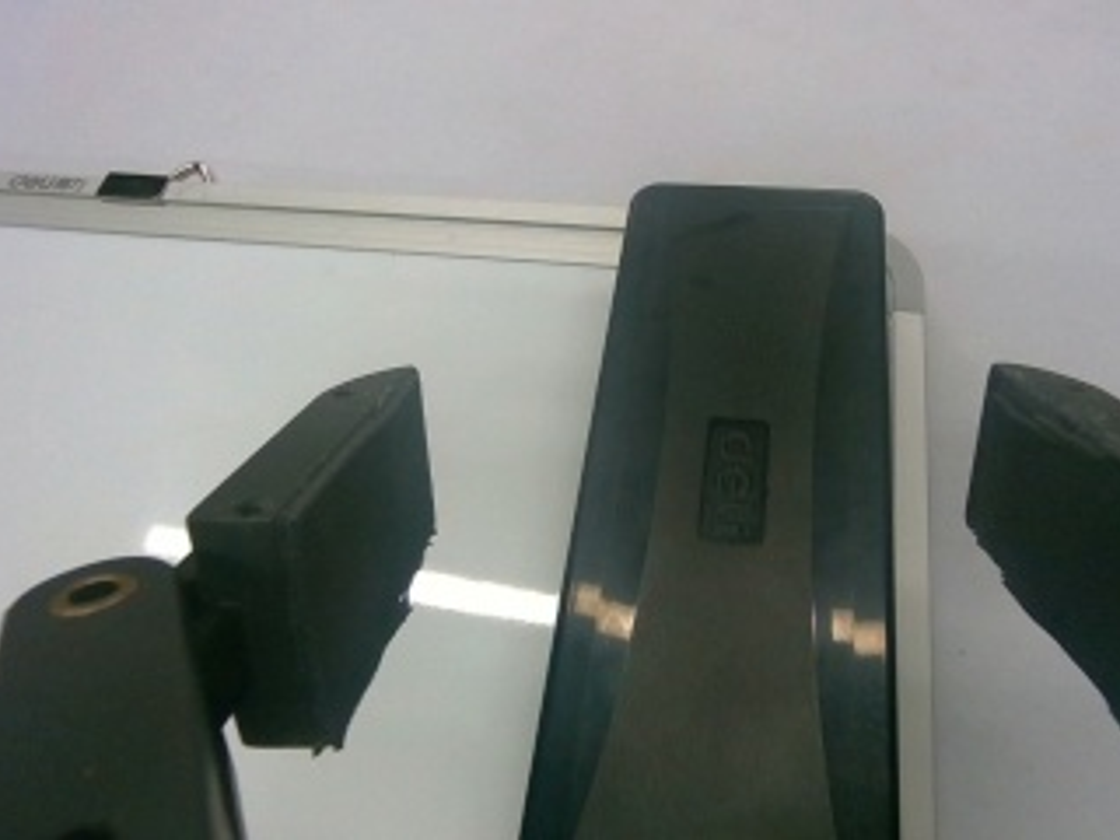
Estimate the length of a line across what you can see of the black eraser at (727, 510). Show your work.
Actual span ≈ 5.0 cm
Opposite edges: (576, 512), (890, 509)
Span in pixels = √((890 − 576)² + (512 − 509)²) = 314 px
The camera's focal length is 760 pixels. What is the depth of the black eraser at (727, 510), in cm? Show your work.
Depth = focal length × actual span ÷ span in pixels = 760 × 5.0 ÷ 314 = 12.1 cm
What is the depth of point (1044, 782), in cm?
12.9
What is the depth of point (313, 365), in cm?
17.5
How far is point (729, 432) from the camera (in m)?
0.13
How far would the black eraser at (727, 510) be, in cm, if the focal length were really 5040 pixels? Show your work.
Depth = focal length × actual span ÷ span in pixels = 5040 × 5.0 ÷ 314 = 80.3 cm
